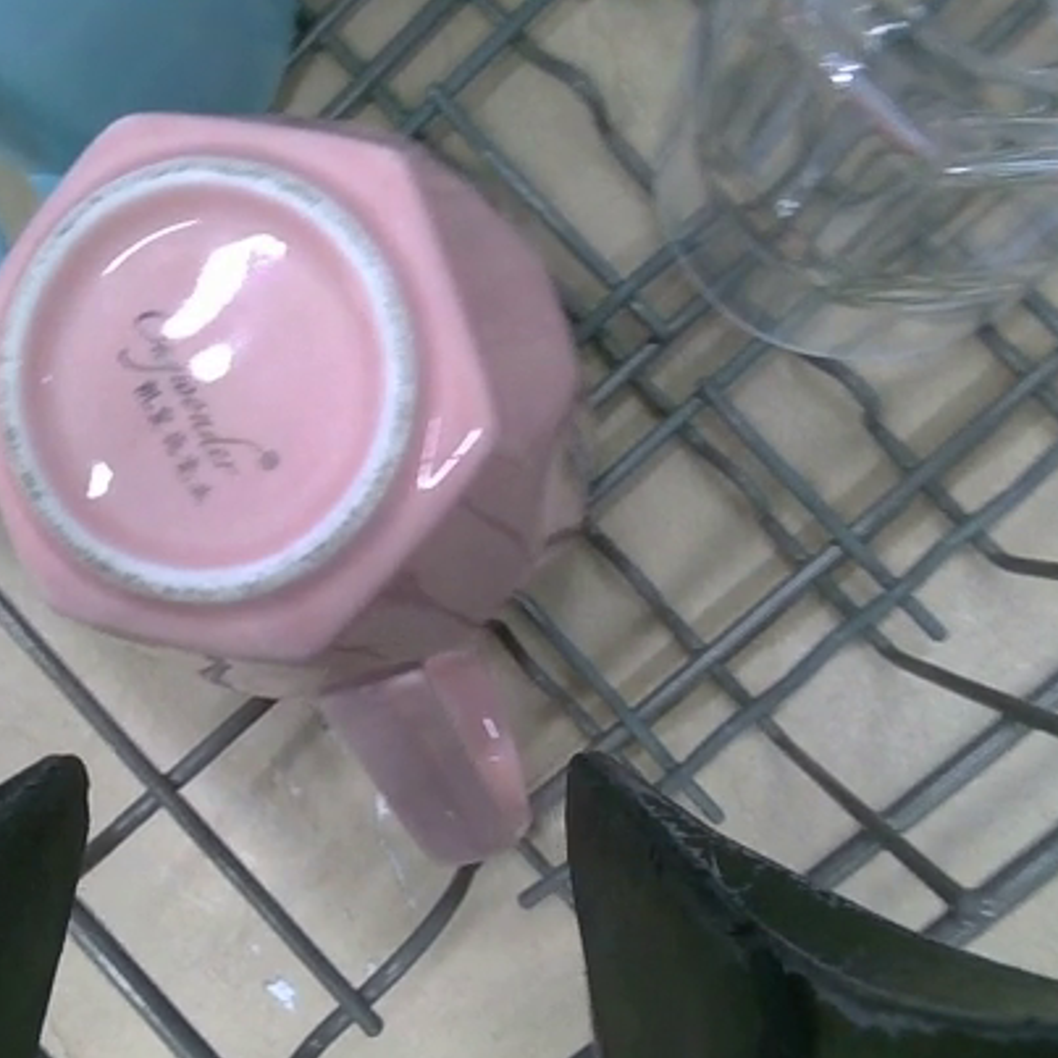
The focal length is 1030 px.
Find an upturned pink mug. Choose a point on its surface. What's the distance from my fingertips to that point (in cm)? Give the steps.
Where the fingertips would meet: at (324, 776), depth ~ 14.8 cm
Upturned pink mug: at (224, 387), depth ~ 10.9 cm
Forward = object depth - fingertip depth = 10.9 - 14.8 = -3.9 cm
Right of the fingertips ~ -0.8 cm
Down from the fingertips ~ -4.8 cm
Total distance = sqrt(forward**2 + right**2 + down**2) = sqrt((-3.9)**2 + (-0.8)**2 + (-4.8)**2) = 6.2 cm
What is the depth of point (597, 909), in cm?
12.6
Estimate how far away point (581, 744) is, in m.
0.230
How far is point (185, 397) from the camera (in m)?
0.110
